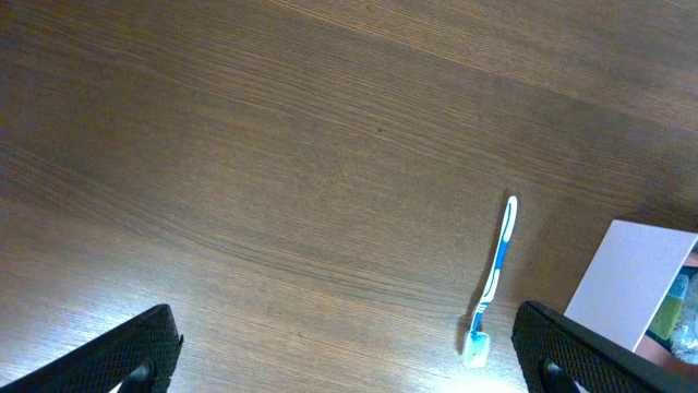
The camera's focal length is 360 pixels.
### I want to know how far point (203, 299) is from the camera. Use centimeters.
Around 38.8 cm

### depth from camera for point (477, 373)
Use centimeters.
Around 39.7 cm

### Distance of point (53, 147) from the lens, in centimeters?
Around 37.5 cm

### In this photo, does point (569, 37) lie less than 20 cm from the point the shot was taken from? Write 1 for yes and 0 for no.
0

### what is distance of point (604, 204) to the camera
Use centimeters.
Around 38.6 cm

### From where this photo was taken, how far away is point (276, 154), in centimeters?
Around 37.9 cm

